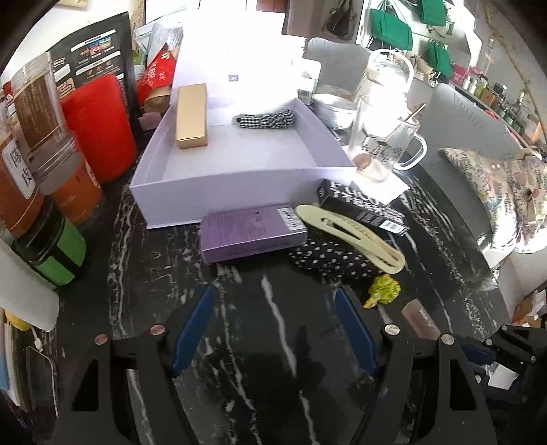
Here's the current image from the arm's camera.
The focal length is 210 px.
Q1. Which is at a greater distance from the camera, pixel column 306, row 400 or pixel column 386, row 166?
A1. pixel column 386, row 166

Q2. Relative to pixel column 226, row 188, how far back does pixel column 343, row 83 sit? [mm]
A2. 374

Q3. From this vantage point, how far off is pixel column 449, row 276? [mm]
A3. 190

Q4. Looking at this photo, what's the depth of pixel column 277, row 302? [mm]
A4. 168

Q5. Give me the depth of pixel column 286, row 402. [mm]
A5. 118

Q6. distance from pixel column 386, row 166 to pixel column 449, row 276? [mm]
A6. 168

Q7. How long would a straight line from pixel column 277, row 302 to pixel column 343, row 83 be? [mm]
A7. 724

